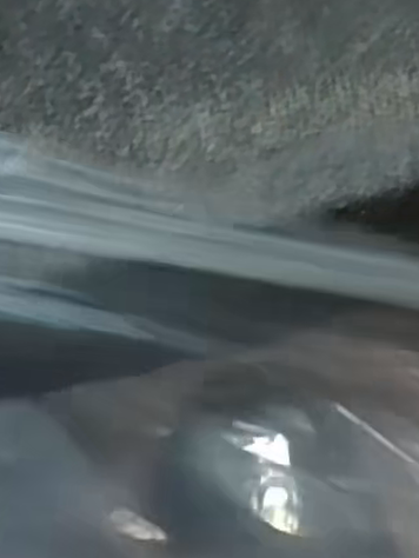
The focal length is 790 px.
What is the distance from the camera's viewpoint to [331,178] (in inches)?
14.29

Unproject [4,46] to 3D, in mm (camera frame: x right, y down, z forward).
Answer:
(-102, -116, 390)

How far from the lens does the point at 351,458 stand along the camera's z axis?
1.562ft

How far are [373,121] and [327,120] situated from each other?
0.074ft

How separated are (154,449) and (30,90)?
0.684 feet

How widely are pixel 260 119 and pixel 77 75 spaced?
0.093 m

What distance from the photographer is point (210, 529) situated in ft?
1.491

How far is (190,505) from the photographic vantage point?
456 mm

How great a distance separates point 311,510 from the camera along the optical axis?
465 mm

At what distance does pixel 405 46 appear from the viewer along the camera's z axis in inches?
15.31

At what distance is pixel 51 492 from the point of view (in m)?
0.421

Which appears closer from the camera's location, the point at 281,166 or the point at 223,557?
the point at 281,166

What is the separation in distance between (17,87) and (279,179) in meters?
0.136

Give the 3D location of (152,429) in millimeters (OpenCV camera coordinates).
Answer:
(-31, 83, 457)

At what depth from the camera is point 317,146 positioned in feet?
1.209

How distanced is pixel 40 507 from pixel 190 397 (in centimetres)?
10.1

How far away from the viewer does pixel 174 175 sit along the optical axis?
36.2 cm

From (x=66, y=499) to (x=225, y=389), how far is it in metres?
0.108

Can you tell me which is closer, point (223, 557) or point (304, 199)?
point (304, 199)

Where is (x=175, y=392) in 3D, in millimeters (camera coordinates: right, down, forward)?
(-19, 64, 465)

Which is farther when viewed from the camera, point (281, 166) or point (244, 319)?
point (244, 319)
